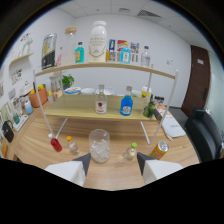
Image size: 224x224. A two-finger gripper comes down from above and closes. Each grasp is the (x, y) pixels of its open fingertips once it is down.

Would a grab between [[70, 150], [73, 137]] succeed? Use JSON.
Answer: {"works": false, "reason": "blocked"}

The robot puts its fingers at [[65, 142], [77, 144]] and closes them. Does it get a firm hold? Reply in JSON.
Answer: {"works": true}

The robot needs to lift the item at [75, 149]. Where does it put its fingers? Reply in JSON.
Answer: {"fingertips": [[62, 144], [80, 144]]}

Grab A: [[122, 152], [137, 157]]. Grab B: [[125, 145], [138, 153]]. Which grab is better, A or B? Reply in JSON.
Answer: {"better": "B", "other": "misses"}

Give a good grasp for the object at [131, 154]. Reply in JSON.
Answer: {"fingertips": [[124, 147], [138, 152]]}

